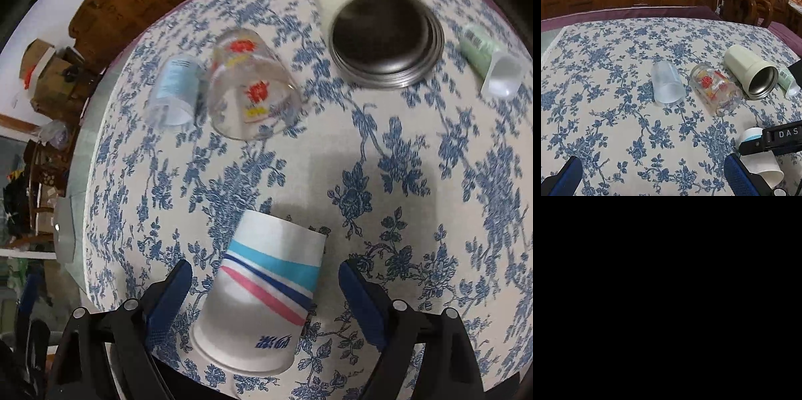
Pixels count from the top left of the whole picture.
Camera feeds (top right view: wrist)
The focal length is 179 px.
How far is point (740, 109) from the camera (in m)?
0.34
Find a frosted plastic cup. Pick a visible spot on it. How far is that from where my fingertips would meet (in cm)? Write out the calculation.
Where the fingertips would meet: pixel (653, 153), depth ≈ 13.1 cm
Frosted plastic cup: pixel (667, 86), depth ≈ 33.6 cm
Ahead = object depth - fingertip depth = 33.6 - 13.1 = 20.5 cm
Right of the fingertips ≈ 2.5 cm
Down from the fingertips ≈ -7.2 cm
Total distance = √(ahead² + right² + down²) = √(20.5² + 2.5² + (-7.2)²) = 21.9 cm
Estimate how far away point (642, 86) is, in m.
0.38
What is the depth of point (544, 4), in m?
1.06
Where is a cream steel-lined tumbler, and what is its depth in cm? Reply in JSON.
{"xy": [752, 72], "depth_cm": 31.9}
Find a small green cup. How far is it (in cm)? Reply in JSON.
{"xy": [788, 82], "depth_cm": 35.9}
